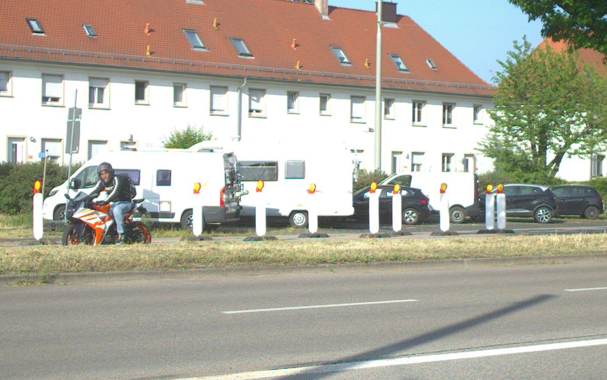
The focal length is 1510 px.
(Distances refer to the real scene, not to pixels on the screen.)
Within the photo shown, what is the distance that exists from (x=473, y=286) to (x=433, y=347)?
6.98 m

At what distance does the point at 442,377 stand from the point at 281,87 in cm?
6554

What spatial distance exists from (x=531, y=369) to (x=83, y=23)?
197 feet

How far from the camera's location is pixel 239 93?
75.2 metres

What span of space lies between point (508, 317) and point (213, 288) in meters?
4.40

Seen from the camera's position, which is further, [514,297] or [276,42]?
[276,42]

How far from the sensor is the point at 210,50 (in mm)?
75008

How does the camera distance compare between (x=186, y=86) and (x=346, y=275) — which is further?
(x=186, y=86)

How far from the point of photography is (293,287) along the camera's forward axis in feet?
65.2

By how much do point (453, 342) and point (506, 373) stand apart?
7.15 feet

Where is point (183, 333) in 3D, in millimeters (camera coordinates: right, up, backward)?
(-1137, -1352, -14360)

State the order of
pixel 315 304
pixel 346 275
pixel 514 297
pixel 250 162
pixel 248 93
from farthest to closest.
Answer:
pixel 248 93 → pixel 250 162 → pixel 346 275 → pixel 514 297 → pixel 315 304

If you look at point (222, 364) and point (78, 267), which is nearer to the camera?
point (222, 364)

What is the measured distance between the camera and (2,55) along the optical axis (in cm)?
6519

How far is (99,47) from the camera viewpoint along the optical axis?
70.0 m

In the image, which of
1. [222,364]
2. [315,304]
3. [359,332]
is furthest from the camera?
[315,304]

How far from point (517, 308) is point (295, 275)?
444 cm

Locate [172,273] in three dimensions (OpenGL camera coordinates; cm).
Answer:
(-174, -110, -2010)

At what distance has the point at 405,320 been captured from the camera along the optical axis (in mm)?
16113

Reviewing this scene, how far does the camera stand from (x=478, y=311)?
17.3 metres

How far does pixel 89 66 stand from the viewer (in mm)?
68522

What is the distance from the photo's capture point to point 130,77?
232 ft

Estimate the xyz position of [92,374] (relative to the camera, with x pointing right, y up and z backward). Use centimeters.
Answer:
(-160, -139, -1145)
